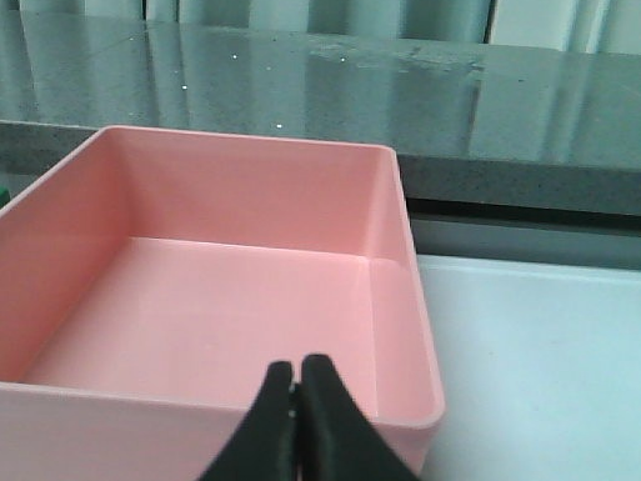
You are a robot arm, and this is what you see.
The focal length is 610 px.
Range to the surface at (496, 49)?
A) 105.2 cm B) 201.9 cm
A) 105.2 cm
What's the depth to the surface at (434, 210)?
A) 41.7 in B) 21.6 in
B) 21.6 in
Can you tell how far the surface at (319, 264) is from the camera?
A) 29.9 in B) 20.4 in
B) 20.4 in
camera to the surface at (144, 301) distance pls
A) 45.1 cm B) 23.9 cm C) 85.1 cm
A) 45.1 cm
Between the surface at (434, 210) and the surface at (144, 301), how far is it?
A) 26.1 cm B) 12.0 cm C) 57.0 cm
A) 26.1 cm
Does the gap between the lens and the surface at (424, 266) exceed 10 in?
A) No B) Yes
B) Yes
